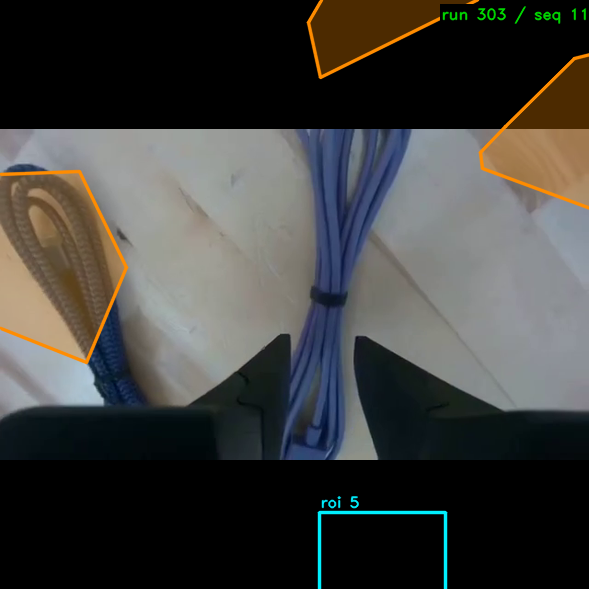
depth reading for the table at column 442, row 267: 0.107 metres.
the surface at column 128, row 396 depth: 0.135 metres.
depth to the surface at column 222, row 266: 0.119 metres.
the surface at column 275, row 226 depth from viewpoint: 0.111 metres.
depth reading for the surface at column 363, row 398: 0.094 metres.
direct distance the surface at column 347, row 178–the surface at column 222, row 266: 0.057 metres.
